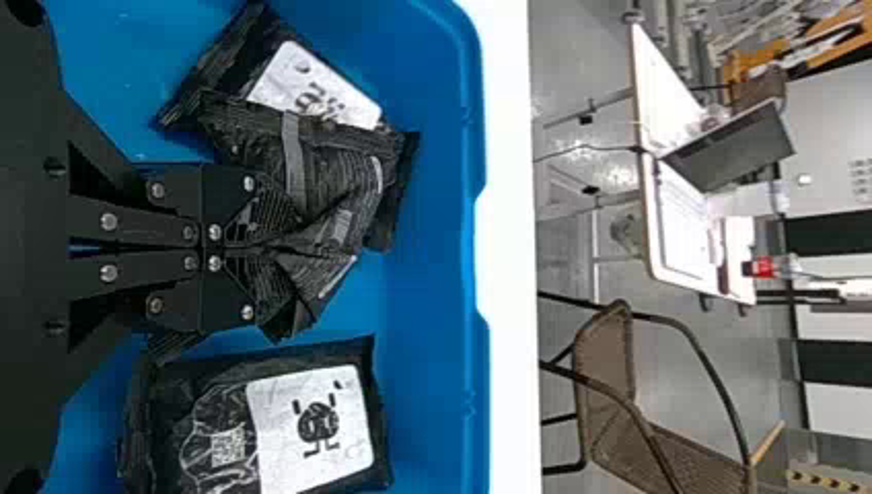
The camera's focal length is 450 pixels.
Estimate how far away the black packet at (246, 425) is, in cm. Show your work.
True size ≈ 12.6 cm
Opposite edges: (123, 437), (383, 413)
Size in pixels = √((383 - 123)² + (437 - 413)²) = 261 px
Distance = focal length × true size / size in pixels = 450 × 12.6 / 261 = 21.7 cm
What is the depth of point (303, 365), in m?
0.24
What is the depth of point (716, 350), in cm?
425.1
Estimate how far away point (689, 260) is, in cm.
108.5
